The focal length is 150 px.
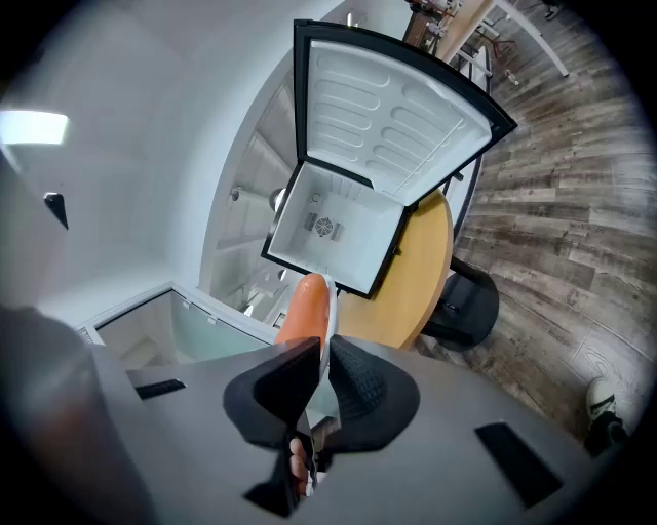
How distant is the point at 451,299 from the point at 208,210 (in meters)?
2.204

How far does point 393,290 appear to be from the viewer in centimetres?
50.7

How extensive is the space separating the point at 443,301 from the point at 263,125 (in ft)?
13.603

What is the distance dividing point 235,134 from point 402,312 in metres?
1.821

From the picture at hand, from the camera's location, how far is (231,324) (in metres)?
1.263

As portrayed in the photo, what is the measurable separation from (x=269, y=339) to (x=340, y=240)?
115.9 centimetres

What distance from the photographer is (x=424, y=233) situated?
1.466 feet

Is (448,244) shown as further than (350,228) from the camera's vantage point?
No

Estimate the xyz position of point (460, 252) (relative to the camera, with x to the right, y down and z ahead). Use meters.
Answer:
(1.099, -0.055, 1.066)

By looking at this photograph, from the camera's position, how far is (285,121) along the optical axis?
9.095 feet

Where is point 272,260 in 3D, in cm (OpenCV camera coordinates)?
(-21.2, 0.6, 57.5)

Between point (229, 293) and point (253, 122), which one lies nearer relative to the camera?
point (253, 122)

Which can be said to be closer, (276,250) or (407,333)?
(407,333)

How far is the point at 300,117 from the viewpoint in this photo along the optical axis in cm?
33.2

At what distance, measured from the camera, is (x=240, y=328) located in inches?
50.08

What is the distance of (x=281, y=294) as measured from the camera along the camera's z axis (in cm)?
455.4

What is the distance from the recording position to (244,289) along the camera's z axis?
3.899 metres
